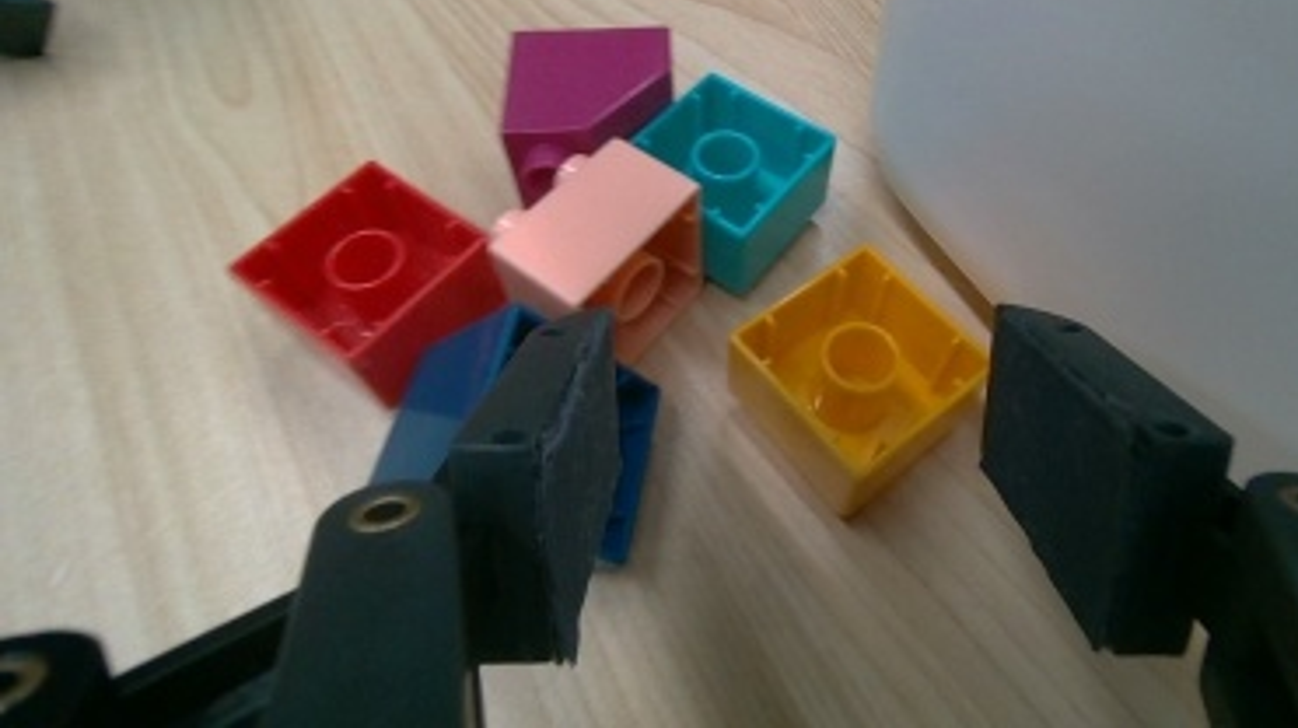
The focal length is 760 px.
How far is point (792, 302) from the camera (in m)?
0.127
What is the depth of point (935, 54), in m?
0.123
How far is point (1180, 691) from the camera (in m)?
0.118
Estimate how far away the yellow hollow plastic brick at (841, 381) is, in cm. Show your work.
Actual size: about 3.4 cm
Edges: (776, 439), (929, 305)
Size in pixels = sqrt((929 - 776)^2 + (439 - 305)^2) = 203 px
Depth = focal length * actual size / size in pixels = 760 * 3.4 / 203 = 12.7 cm
